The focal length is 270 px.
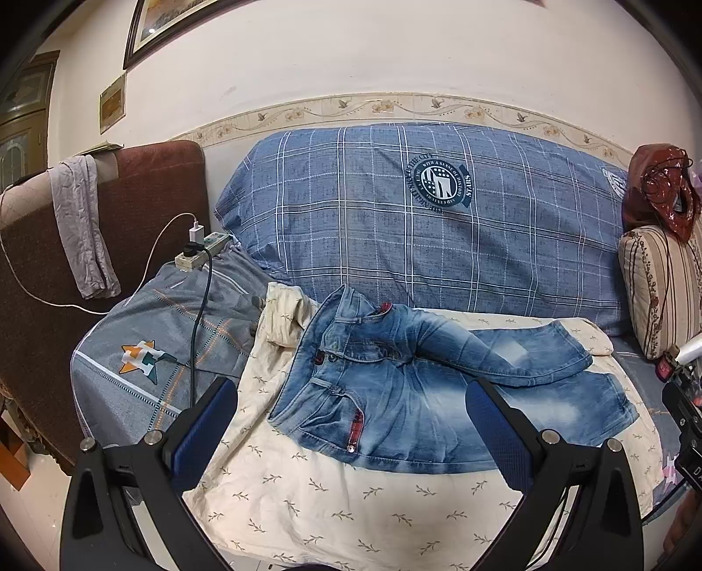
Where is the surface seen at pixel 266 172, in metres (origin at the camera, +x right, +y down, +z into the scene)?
(-0.215, -0.333, 0.614)

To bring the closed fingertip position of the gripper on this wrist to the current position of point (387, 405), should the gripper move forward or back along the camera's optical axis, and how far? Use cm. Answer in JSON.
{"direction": "forward", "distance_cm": 23.4}

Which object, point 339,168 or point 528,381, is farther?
point 339,168

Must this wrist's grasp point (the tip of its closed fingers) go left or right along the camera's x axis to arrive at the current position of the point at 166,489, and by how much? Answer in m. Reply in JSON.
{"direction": "left", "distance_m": 0.048}

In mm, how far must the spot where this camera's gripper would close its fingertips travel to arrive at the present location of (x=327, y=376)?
318

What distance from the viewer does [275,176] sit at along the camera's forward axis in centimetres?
61.1

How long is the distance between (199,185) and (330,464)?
3.408 ft

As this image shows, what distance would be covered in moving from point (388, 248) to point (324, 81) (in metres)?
0.650

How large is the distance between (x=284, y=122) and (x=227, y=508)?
1032mm

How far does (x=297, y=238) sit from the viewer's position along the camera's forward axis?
0.620 metres

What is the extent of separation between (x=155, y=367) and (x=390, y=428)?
1.199 ft

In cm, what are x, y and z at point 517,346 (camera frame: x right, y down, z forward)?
(33.9, 9.0, 46.2)

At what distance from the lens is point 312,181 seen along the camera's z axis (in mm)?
597

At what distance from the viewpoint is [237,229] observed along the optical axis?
68.2cm

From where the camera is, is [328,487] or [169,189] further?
[169,189]

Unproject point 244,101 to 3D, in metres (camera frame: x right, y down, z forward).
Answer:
(-0.394, -0.743, 0.738)

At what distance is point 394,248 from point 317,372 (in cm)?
31.6

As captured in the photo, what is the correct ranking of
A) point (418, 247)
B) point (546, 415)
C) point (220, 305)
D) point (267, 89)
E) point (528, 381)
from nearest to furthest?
point (546, 415) → point (528, 381) → point (220, 305) → point (418, 247) → point (267, 89)

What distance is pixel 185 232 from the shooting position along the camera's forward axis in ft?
2.680

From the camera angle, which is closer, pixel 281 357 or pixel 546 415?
pixel 546 415

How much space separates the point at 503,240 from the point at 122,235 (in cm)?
100.3

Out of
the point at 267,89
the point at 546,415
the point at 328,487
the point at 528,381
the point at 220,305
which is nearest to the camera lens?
the point at 328,487

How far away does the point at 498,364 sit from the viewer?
1.272 feet

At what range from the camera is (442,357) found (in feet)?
1.390

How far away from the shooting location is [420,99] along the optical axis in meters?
0.657

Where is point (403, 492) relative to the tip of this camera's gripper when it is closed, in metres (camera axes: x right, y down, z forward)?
(0.067, 0.202, 0.138)

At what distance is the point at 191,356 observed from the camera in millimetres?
381
